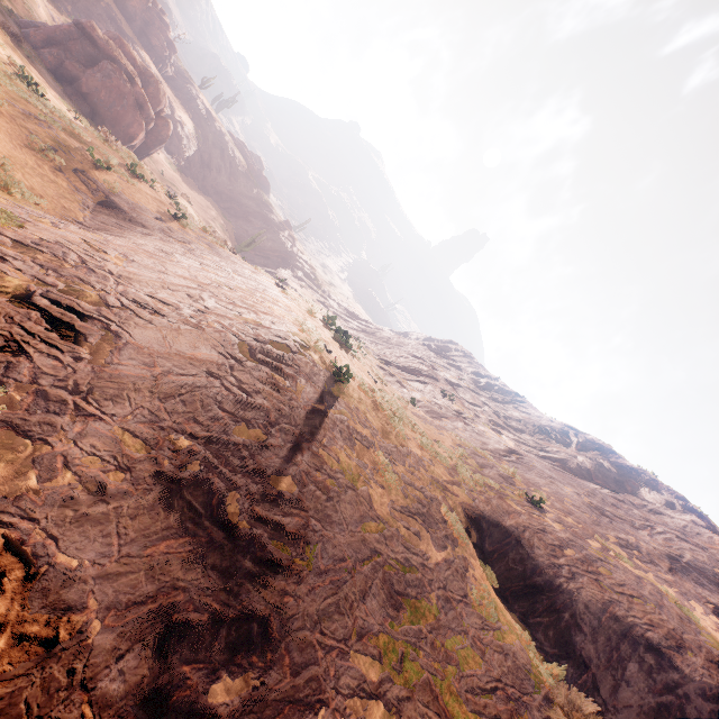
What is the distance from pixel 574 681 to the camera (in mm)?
8070

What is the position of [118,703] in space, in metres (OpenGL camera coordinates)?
(-2.23, -3.19, -3.33)

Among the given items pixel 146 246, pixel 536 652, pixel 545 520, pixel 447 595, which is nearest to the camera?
pixel 447 595

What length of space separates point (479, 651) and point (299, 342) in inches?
275

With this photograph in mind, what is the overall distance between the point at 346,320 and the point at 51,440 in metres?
48.2

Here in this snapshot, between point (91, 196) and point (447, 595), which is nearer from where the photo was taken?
point (447, 595)

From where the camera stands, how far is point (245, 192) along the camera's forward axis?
2250 inches

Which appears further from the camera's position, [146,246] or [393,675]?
[146,246]

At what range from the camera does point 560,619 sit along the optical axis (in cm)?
882

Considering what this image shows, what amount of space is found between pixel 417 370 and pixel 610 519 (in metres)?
16.7

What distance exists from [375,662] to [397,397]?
10.9 m

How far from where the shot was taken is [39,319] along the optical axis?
4.88 meters

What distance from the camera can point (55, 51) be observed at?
21.7 meters

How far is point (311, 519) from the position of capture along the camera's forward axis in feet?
19.1

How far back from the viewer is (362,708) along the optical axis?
175 inches

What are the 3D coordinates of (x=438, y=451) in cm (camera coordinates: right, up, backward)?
(272, -315, -1237)

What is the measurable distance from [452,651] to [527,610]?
417cm

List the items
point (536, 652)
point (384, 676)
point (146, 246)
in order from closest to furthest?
point (384, 676) < point (536, 652) < point (146, 246)

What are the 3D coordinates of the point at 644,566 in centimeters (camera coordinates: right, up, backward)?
(1139, -829, -1438)

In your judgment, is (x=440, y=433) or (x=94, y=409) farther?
(x=440, y=433)

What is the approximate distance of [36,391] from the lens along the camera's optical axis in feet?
13.9

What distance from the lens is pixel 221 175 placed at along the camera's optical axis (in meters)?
54.5

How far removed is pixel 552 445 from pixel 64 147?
37.6m
